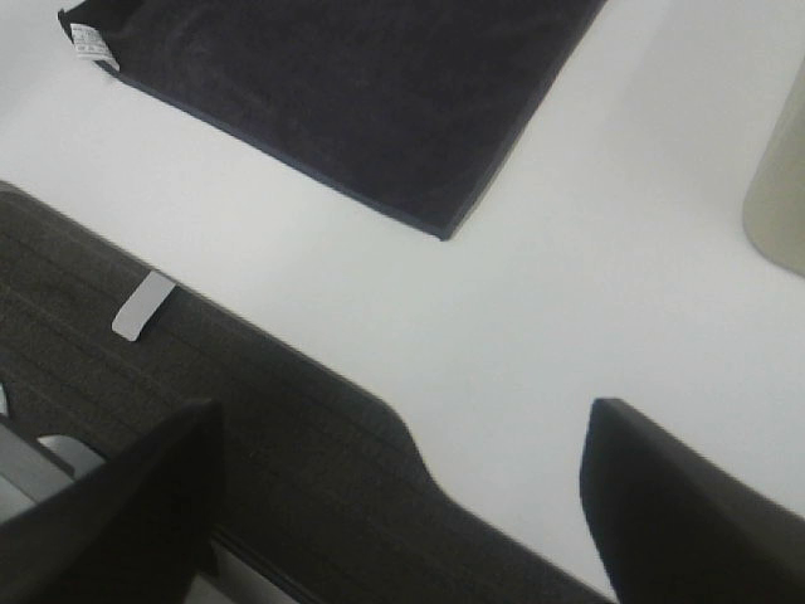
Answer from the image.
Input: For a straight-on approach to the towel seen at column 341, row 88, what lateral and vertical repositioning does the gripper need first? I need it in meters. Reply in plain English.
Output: The horizontal and vertical correction to target the towel seen at column 341, row 88 is 0.035 m to the left and 0.041 m up.
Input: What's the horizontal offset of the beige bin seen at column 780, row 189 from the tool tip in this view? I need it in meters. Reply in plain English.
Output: The left-right offset of the beige bin seen at column 780, row 189 with respect to the end effector is 0.196 m to the right.
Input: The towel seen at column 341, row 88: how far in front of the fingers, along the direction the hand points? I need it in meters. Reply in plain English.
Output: Measured along the approach axis, the fingertips are short of the towel seen at column 341, row 88 by 0.349 m.
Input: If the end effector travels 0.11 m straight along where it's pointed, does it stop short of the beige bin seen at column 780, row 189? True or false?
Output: true
